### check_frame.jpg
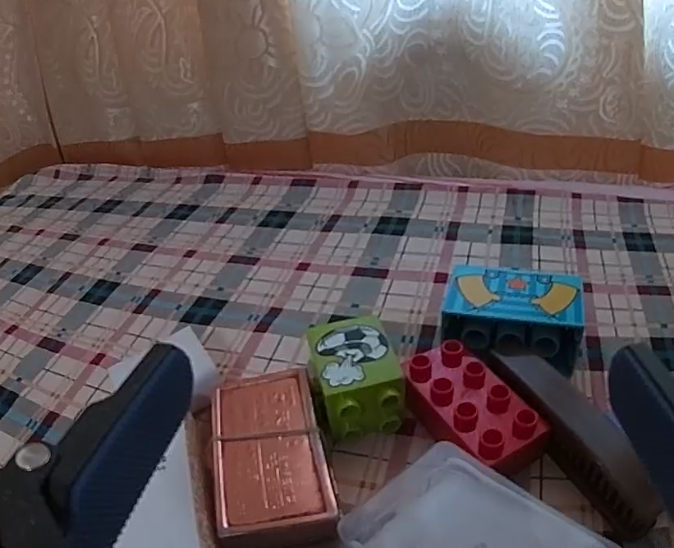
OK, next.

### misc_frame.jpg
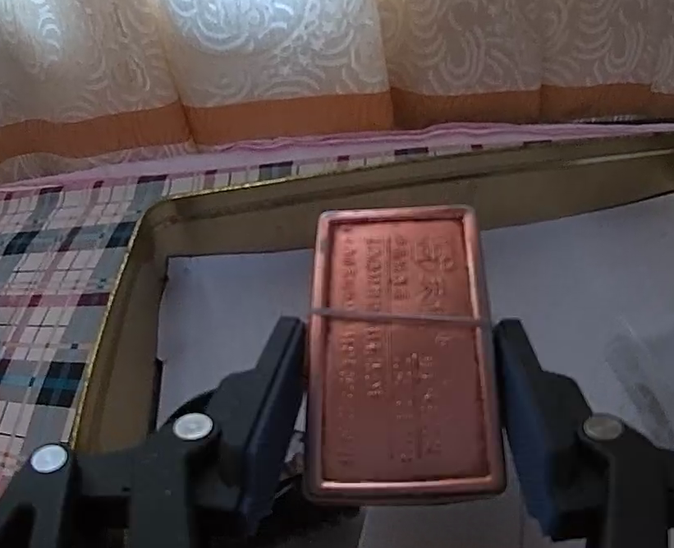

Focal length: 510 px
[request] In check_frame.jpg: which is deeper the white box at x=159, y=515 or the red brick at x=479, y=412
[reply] red brick
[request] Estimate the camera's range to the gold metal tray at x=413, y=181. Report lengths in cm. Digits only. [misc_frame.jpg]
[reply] 21.6
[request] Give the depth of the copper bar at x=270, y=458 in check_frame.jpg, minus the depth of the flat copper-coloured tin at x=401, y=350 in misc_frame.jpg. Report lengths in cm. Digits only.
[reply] 6.6
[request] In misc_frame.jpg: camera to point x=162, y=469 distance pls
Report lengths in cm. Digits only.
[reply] 7.3
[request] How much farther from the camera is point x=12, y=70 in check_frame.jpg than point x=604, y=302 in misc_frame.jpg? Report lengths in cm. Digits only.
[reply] 24.5
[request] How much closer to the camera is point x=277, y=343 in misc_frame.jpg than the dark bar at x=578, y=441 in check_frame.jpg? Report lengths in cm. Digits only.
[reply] 4.9
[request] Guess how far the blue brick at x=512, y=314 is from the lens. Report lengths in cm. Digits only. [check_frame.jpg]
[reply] 20.5
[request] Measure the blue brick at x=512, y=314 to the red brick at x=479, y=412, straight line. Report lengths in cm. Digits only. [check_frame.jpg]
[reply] 4.8
